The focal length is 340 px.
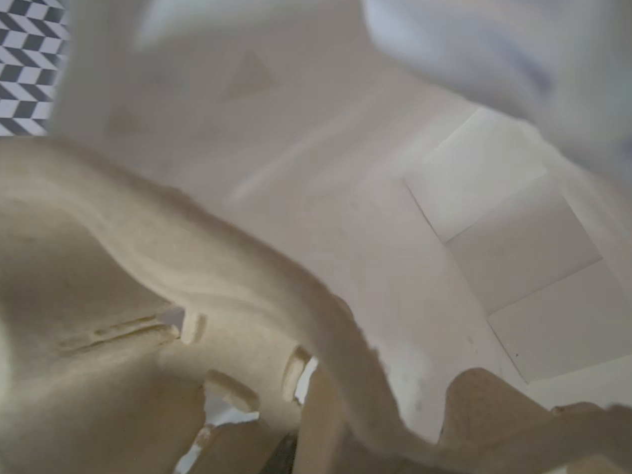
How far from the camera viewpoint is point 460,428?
7.2 cm

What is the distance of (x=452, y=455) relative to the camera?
6.0 cm

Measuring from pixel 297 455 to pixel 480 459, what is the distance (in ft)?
0.126

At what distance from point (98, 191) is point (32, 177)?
0.011 meters

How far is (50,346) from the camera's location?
0.273ft

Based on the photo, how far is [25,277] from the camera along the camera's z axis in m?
0.075

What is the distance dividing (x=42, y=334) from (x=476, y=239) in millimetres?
295

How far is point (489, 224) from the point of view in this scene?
0.917ft

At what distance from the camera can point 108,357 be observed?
3.63 inches

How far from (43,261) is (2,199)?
1.4 cm

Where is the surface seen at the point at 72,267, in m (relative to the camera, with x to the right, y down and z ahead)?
(-0.050, 0.006, 0.079)

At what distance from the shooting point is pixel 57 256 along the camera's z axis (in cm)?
7.6

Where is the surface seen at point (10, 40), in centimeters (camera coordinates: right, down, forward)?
(-46.1, -27.9, 60.7)

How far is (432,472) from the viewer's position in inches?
2.41

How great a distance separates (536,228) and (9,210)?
0.970 feet

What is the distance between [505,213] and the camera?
266 mm

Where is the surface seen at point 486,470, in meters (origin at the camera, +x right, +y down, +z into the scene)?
(0.032, 0.041, 0.058)
